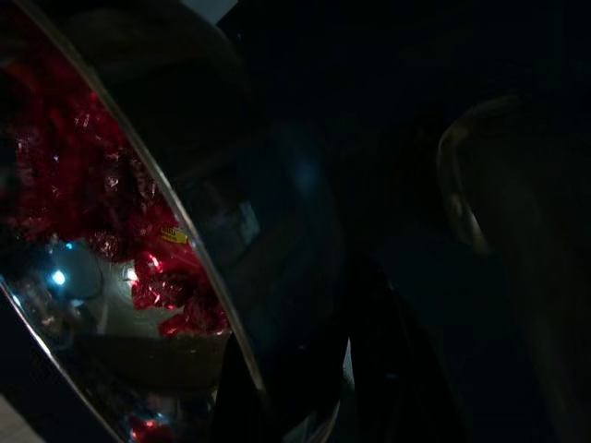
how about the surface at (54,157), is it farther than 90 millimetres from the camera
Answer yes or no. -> yes
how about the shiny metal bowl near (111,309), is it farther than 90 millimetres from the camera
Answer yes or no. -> yes
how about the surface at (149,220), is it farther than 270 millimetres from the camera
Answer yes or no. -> no
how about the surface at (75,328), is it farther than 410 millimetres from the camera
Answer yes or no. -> no
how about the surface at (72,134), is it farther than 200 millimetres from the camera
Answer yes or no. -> no
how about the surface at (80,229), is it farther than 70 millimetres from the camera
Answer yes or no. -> yes
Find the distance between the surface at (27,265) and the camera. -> 190 millimetres
